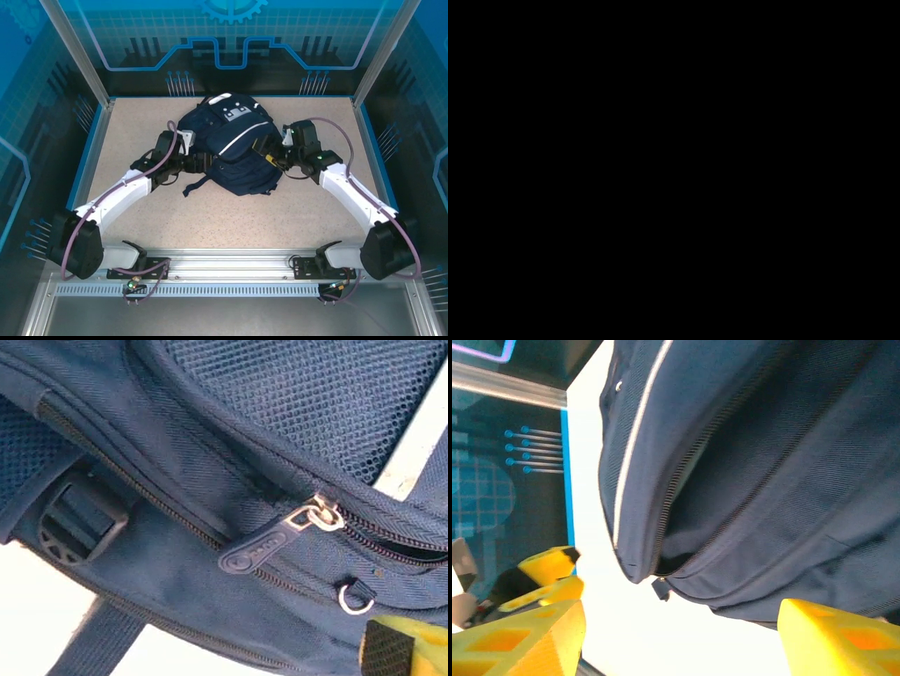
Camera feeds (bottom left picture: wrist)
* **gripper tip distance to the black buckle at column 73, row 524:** 113 millimeters
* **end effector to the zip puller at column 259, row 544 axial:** 57 millimeters
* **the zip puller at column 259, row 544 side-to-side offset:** right 29 millimeters
